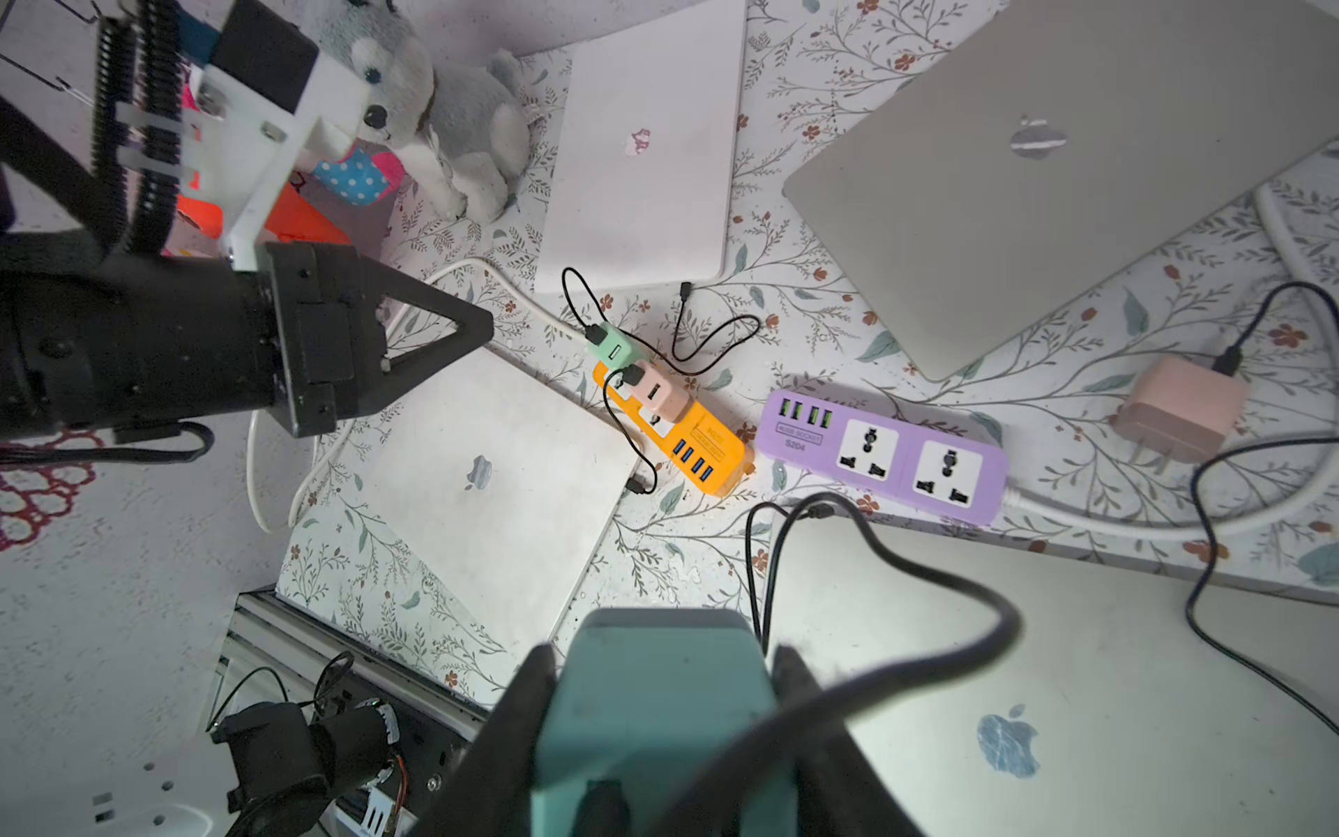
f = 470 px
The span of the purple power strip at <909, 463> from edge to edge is 50 mm.
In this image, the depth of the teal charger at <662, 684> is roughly 81 mm.
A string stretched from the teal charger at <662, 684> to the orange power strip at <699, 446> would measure 300 mm.
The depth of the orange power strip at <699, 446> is 379 mm.
